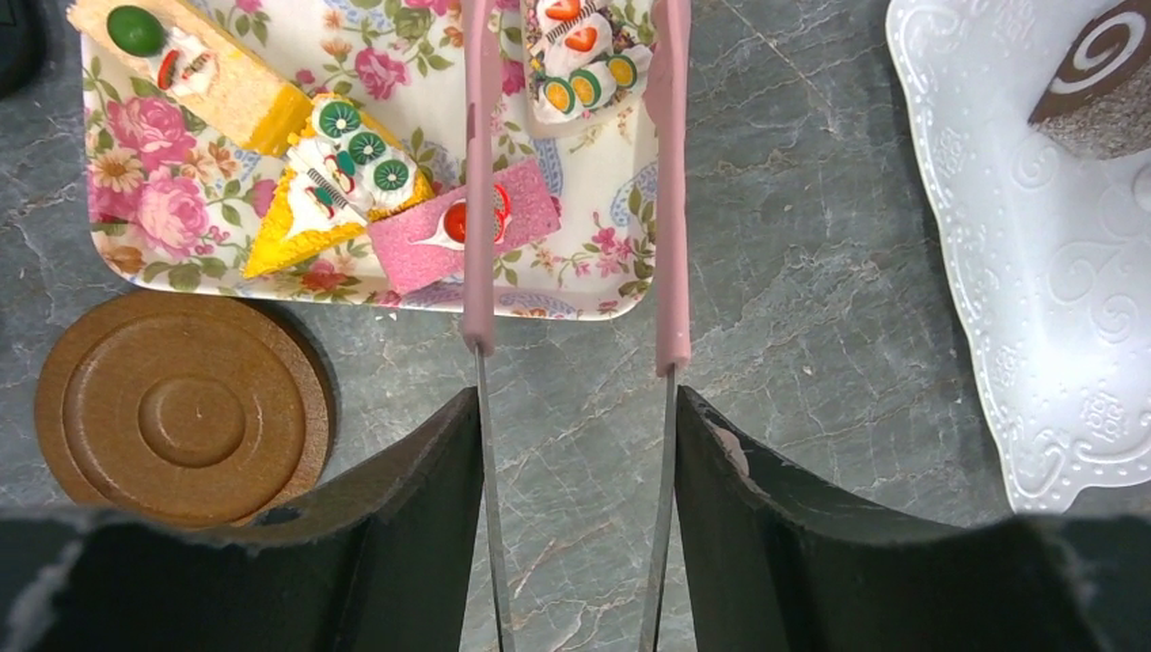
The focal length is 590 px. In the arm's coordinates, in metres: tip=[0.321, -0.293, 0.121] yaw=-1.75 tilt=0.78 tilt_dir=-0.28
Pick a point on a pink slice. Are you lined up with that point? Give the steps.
Pink slice: at (521, 219)
Spot straight below the gripper: (553, 345)
Offset right in the image ≈ -0.013 m
Offset up in the image ≈ 0.050 m
Image right, in the arm's axes = (cos(yaw), sin(yaw)) = (cos(-1.75), sin(-1.75)) = (-0.178, -0.984)
Image up, in the arm's axes = (-sin(yaw), cos(yaw)) = (0.984, -0.178)
Move = offset right * image right + offset up * image up = -0.013 * (-0.178, -0.984) + 0.050 * (0.984, -0.178) = (0.052, 0.004) m
New position = tip + move = (0.321, -0.293) + (0.052, 0.004) = (0.373, -0.289) m
Length of the move = sqrt(0.052^2 + 0.004^2) = 0.052 m
Lined up (within 0.02 m)? 0.052 >= 0.02, so no
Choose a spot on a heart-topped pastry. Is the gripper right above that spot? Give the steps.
Heart-topped pastry: at (578, 63)
Spot straight below the gripper: (553, 345)
Offset right in the image ≈ 0.007 m
Offset up in the image ≈ 0.103 m
Image right, in the arm's axes = (cos(yaw), sin(yaw)) = (cos(-1.75), sin(-1.75)) = (-0.178, -0.984)
Image up, in the arm's axes = (-sin(yaw), cos(yaw)) = (0.984, -0.178)
Move = offset right * image right + offset up * image up = 0.007 * (-0.178, -0.984) + 0.103 * (0.984, -0.178) = (0.100, -0.025) m
New position = tip + move = (0.321, -0.293) + (0.100, -0.025) = (0.421, -0.318) m
Length of the move = sqrt(0.100^2 + (-0.025)^2) = 0.103 m
Lined up (within 0.02 m)? 0.103 >= 0.02, so no
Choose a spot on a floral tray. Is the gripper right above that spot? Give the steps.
Floral tray: at (569, 294)
Spot straight below the gripper: (553, 345)
Offset right in the image ≈ 0.006 m
Offset up in the image ≈ 0.022 m
Image right, in the arm's axes = (cos(yaw), sin(yaw)) = (cos(-1.75), sin(-1.75)) = (-0.178, -0.984)
Image up, in the arm's axes = (-sin(yaw), cos(yaw)) = (0.984, -0.178)
Move = offset right * image right + offset up * image up = 0.006 * (-0.178, -0.984) + 0.022 * (0.984, -0.178) = (0.021, -0.010) m
New position = tip + move = (0.321, -0.293) + (0.021, -0.010) = (0.342, -0.303) m
Length of the move = sqrt(0.021^2 + (-0.010)^2) = 0.023 m
Lined up (within 0.02 m)? 0.023 >= 0.02, so no
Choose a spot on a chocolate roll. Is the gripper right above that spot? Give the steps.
Chocolate roll: at (1100, 82)
Spot straight below the gripper: (553, 345)
Offset right in the image ≈ 0.218 m
Offset up in the image ≈ 0.106 m
Image right, in the arm's axes = (cos(yaw), sin(yaw)) = (cos(-1.75), sin(-1.75)) = (-0.178, -0.984)
Image up, in the arm's axes = (-sin(yaw), cos(yaw)) = (0.984, -0.178)
Move = offset right * image right + offset up * image up = 0.218 * (-0.178, -0.984) + 0.106 * (0.984, -0.178) = (0.066, -0.233) m
New position = tip + move = (0.321, -0.293) + (0.066, -0.233) = (0.387, -0.526) m
Length of the move = sqrt(0.066^2 + (-0.233)^2) = 0.242 m
Lined up (within 0.02 m)? 0.242 >= 0.02, so no
